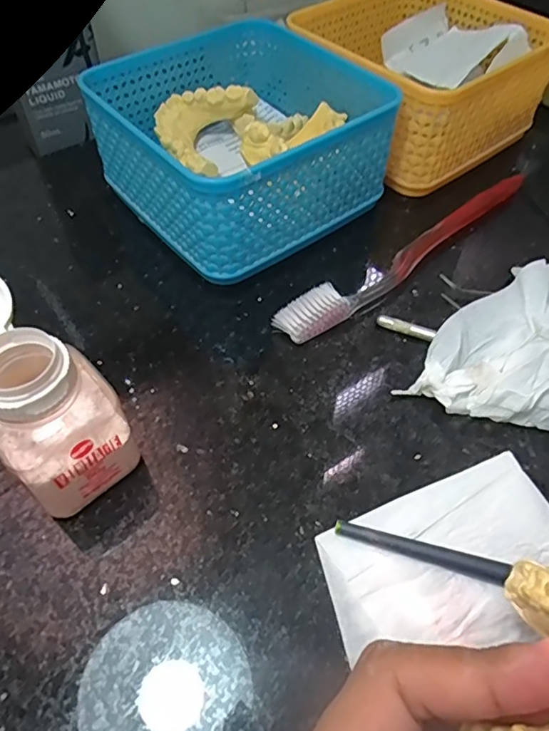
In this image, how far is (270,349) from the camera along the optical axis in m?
0.250

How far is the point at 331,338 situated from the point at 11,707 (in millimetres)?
186

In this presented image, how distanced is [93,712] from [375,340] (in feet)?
0.602

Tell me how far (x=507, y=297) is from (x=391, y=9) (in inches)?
10.34

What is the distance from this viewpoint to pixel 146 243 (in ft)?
0.964

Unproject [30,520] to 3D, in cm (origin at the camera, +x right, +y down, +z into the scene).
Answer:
(-9.3, 5.9, 20.0)

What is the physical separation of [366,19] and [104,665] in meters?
0.409

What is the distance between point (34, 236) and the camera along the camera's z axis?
0.296 meters

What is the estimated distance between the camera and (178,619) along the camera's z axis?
181 millimetres

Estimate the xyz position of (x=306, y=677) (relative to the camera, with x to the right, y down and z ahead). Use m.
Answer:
(0.010, 0.101, 0.171)

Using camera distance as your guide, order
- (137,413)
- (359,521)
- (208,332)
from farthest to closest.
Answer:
1. (208,332)
2. (137,413)
3. (359,521)

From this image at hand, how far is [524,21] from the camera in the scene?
0.330 m

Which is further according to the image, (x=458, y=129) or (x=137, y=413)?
(x=458, y=129)

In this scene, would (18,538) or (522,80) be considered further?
(522,80)

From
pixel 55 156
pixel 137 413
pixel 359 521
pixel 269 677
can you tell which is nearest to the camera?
pixel 269 677

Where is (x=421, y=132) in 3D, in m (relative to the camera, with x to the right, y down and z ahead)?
(0.080, -0.128, 0.289)

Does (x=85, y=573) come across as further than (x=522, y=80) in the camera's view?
No

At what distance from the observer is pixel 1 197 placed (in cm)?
32.0

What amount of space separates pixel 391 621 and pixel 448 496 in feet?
0.169

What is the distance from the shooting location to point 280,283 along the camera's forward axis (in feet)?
0.907

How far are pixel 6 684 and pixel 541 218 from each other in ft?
2.225

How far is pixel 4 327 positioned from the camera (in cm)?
17.4

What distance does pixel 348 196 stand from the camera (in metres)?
0.289
